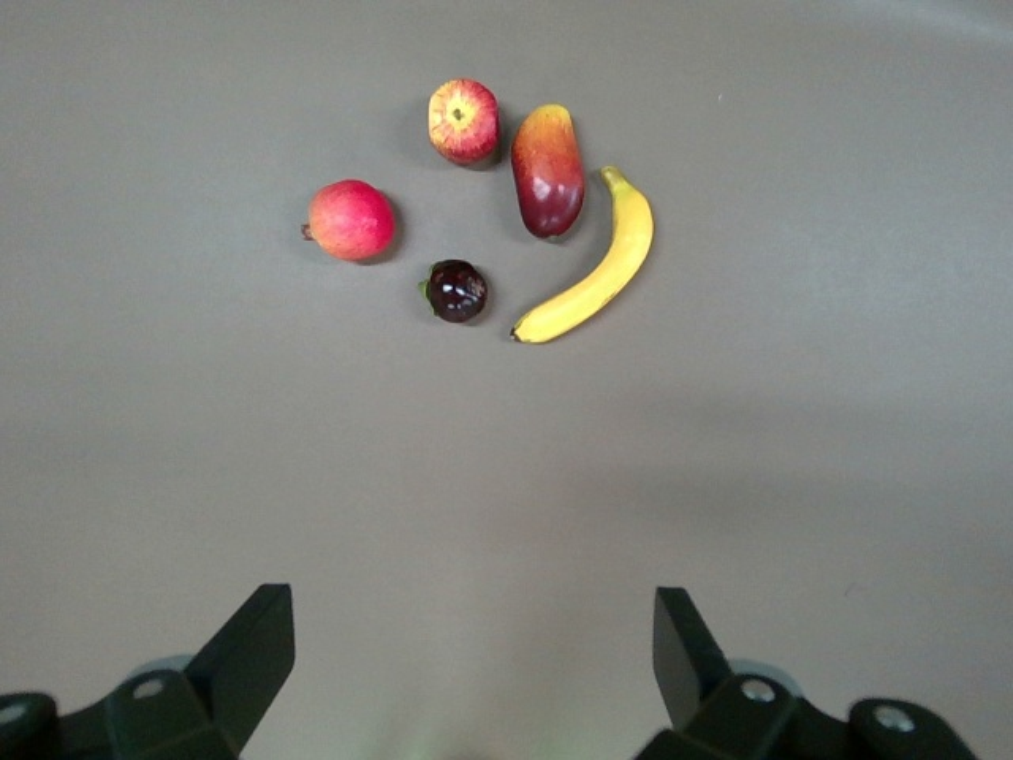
the apple at (462, 106), width
(Unit: mm)
=> Maybe 63 mm.
Estimate the distance from the camera to the banana. (Unit: mm)
=> It's 588 mm away.
What distance is the apple at (462, 106) from the camera at? (Unit: mm)
=> Depth: 547 mm.
